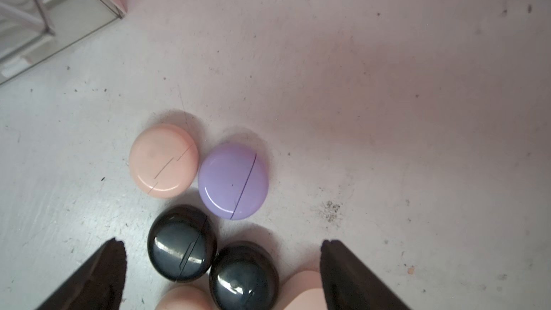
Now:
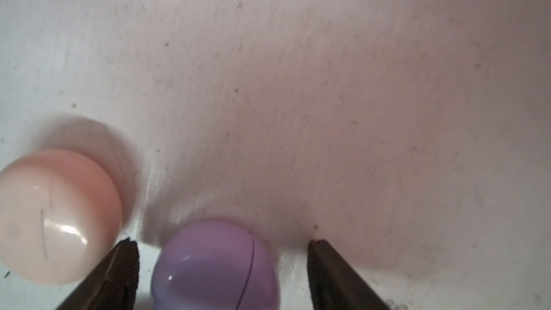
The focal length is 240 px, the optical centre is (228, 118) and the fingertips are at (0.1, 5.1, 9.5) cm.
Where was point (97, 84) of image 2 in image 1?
[179, 68]
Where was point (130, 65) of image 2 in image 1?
[197, 60]
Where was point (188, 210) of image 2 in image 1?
[219, 141]
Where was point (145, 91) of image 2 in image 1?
[203, 74]
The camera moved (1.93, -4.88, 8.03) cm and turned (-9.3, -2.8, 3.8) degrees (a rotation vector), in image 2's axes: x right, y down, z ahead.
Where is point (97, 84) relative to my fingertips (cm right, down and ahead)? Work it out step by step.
Match in image 1: (179, 68)
Lens distortion: small
Corrected for the turn = (179, 68) rotated by (9.3, 2.8, -3.8) degrees = (184, 29)
Disparity in x = 184 - 97 = 87 px
Pixels from centre = 184 - 228 = -44 px
Depth = (focal length * move right - pixels from centre * move ahead) / disparity = (240 * 1.93 - (-44) * 8.03) / 87 = (463.2 - (-353.32)) / 87 = 816.52 / 87 = 9.4 cm
Right of the camera = (x - centre x) * depth / focal length = (97 - 228) * 9.4 / 240 = -5.1 cm
Down from the camera = (y - centre y) * depth / focal length = (84 - 118) * 9.4 / 240 = -1.3 cm
Offset = (right, down, depth) - fingertips = (-5.1, -1.3, 9.4) - (0.1, 5.1, 9.5) = (-5.2, -6.4, -0.1) cm
Between the fingers? no
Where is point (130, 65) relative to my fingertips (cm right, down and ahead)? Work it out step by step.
Match in image 1: (197, 60)
Lens distortion: small
Corrected for the turn = (197, 60) rotated by (9.3, 2.8, -3.8) degrees = (202, 19)
Disparity in x = 202 - 130 = 72 px
Pixels from centre = 202 - 228 = -26 px
Depth = (focal length * move right - pixels from centre * move ahead) / disparity = (240 * 1.93 - (-26) * 8.03) / 72 = (463.2 - (-208.78)) / 72 = 671.98 / 72 = 9.3 cm
Right of the camera: about -3.8 cm
Down from the camera: about -1.9 cm
Offset = (right, down, depth) - fingertips = (-3.8, -1.9, 9.3) - (0.1, 5.1, 9.5) = (-3.9, -7.0, -0.2) cm
Between the fingers? no
